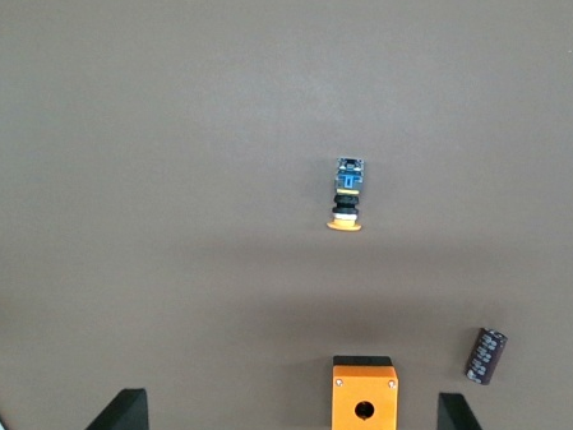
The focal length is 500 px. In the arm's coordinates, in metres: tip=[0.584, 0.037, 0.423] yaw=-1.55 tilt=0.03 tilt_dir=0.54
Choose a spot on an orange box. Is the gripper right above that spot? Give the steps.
Orange box: pixel (365, 382)
Going straight down, the gripper lands at: (322, 242)
Offset right in the picture ≈ 0.047 m
Offset up in the picture ≈ -0.152 m
Picture right, in the arm's axes = (cos(yaw), sin(yaw)) = (cos(-1.55), sin(-1.55)) = (0.021, -1.000)
Picture up, in the arm's axes = (-sin(yaw), cos(yaw)) = (1.000, 0.021)
Move = offset right × picture right + offset up × picture up = 0.047 × (0.021, -1.000) + (-0.152) × (1.000, 0.021) = (-0.151, -0.050) m
Goal = tip + move = (0.584, 0.037) + (-0.151, -0.050) = (0.433, -0.013) m
Length of the move = √((-0.151)² + (-0.050)²) = 0.159 m
Lined up (within 0.02 m)? 0.159 ≥ 0.02, so no
